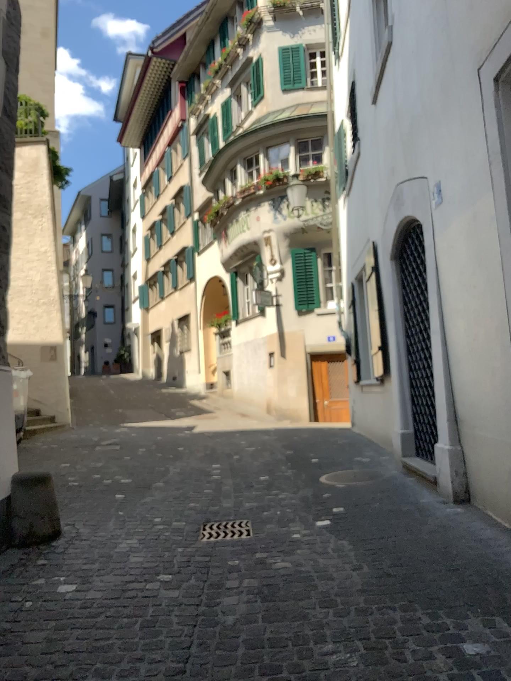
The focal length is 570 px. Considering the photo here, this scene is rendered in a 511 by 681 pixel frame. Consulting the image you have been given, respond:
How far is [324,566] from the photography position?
3.28m

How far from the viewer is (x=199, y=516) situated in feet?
14.7

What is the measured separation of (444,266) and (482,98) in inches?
49.4

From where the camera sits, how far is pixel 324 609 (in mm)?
2738

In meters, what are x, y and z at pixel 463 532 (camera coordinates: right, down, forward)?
(1.32, 1.24, 3.68)

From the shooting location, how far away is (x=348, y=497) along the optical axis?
482cm

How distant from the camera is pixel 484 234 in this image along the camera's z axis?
3555 millimetres

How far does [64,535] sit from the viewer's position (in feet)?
13.4

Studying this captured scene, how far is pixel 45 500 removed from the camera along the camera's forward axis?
4.07m

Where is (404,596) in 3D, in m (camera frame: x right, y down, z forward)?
(0.72, 1.26, 2.81)

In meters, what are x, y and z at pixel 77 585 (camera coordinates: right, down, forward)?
(-0.99, 1.36, 3.17)

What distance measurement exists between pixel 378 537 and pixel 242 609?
126 centimetres

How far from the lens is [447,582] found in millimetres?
2924

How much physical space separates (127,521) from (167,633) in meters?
1.88

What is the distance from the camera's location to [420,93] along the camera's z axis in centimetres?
471
